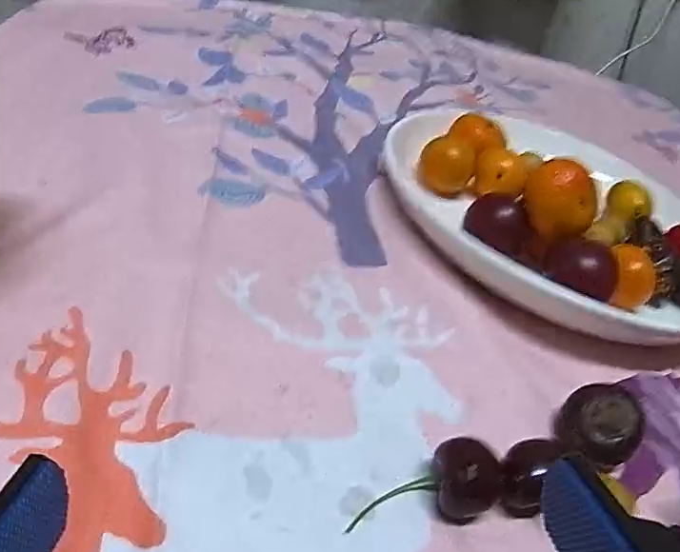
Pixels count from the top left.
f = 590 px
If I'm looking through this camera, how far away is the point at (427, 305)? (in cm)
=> ~29 centimeters.
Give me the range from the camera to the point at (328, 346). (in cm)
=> ~25 centimeters.
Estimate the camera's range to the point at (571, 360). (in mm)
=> ~276 millimeters.
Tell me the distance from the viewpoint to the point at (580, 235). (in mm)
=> ~291 millimeters.
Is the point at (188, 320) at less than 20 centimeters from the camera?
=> No.
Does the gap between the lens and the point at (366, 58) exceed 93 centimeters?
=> No.
